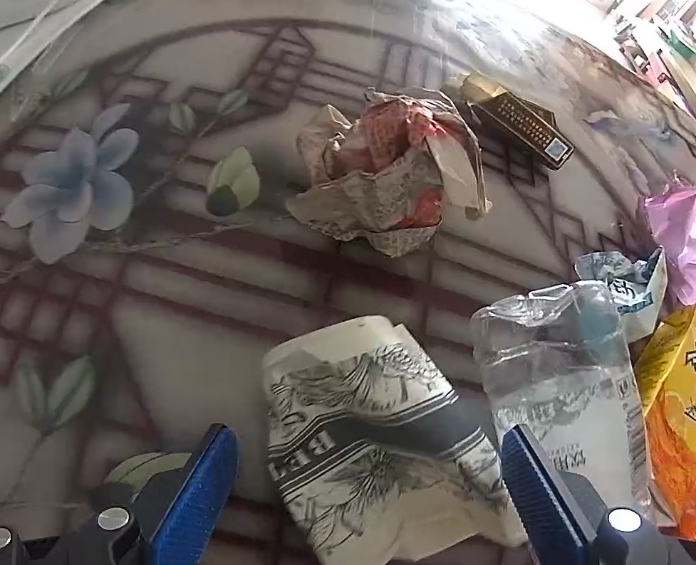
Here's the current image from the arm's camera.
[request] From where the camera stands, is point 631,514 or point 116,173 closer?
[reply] point 631,514
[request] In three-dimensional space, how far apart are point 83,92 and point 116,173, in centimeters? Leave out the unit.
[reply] 7.3
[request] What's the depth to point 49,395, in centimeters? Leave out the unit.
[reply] 13.2
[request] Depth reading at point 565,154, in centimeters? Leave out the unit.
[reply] 25.0
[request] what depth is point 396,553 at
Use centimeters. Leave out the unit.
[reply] 11.7
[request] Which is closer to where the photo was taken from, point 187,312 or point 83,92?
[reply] point 187,312
